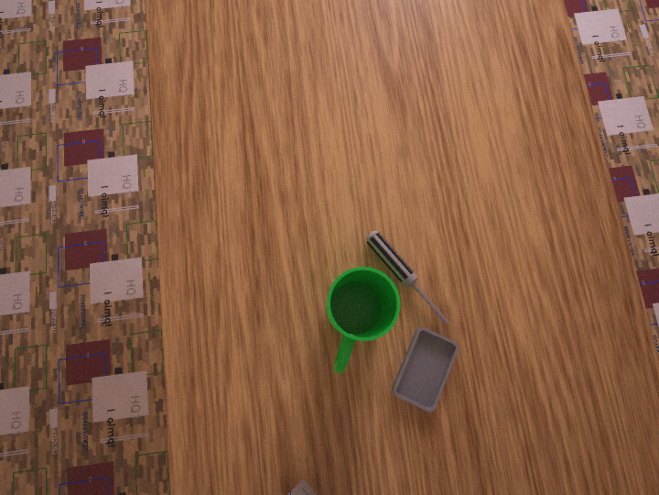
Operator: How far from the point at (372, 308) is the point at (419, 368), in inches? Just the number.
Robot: 3
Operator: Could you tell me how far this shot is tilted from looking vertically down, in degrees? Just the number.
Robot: 11
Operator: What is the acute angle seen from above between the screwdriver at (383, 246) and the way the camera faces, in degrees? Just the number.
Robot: 43
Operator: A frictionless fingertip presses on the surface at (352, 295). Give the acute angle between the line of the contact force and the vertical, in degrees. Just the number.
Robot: 0
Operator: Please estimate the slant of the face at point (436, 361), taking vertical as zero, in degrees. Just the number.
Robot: 90
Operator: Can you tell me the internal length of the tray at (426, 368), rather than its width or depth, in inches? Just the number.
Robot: 3
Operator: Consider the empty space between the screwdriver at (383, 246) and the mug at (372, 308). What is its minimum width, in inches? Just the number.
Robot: 1
